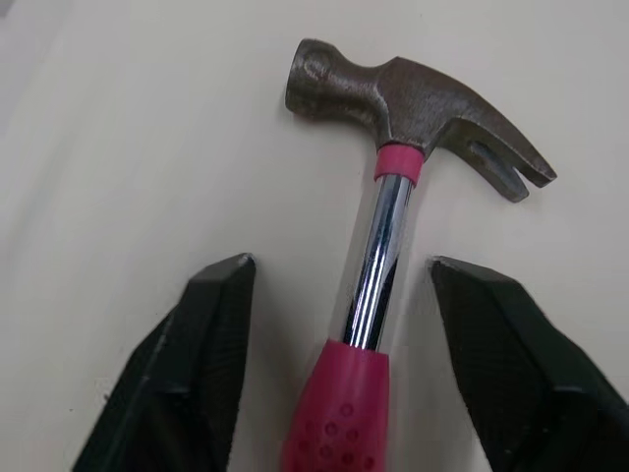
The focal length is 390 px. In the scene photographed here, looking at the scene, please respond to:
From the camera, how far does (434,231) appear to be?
0.337 ft

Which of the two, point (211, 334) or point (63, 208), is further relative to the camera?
point (63, 208)

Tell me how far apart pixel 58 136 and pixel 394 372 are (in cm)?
11.2

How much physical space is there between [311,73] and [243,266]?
0.179 feet

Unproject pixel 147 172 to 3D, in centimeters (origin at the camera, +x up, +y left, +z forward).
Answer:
(1.8, 4.6, 10.5)

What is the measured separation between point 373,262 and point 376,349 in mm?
21

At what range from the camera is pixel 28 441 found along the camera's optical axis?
0.09 m

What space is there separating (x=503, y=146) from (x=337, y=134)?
44 millimetres

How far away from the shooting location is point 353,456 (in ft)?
0.25

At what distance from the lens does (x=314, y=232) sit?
0.10 meters

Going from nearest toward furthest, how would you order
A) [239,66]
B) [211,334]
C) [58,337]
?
[211,334]
[58,337]
[239,66]

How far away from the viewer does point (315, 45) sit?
10.2cm

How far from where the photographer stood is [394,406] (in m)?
0.09

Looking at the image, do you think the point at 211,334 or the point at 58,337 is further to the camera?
the point at 58,337

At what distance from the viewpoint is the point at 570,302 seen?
9.6 centimetres

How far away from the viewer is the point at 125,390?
62mm

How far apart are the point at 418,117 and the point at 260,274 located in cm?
5.7

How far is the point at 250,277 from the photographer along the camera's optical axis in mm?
98

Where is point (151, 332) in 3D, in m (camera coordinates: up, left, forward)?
(-0.018, 0.030, 0.071)

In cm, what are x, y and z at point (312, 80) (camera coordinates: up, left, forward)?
(4.3, 0.1, 10.3)

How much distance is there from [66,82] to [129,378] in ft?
0.31

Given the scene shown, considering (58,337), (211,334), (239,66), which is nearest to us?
(211,334)

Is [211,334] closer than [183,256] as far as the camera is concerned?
Yes
